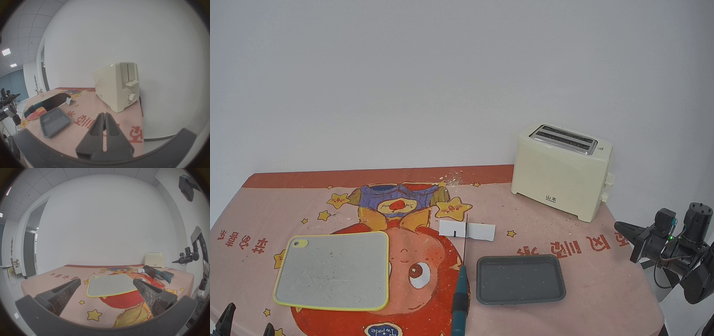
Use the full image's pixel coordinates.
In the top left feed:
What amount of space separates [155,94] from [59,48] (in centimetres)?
127.1

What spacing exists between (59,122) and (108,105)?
193 mm

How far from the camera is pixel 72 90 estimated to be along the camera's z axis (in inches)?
21.61

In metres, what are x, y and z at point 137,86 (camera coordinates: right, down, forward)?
(0.122, 0.008, 0.199)

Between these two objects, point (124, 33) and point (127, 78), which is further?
point (124, 33)

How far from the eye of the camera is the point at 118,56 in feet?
1.233

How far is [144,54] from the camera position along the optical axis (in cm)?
30.1

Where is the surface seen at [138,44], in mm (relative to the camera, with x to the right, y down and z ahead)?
(220, -262, 299)

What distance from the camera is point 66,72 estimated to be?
67.6 cm

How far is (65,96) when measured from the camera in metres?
0.293

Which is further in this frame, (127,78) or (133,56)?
(133,56)

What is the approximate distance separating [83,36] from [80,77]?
43.6 centimetres

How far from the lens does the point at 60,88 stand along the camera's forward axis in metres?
0.769

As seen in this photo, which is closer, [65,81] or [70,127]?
[70,127]

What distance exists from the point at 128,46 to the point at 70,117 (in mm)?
498

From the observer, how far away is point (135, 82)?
173 mm

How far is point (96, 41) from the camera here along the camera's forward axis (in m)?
0.411
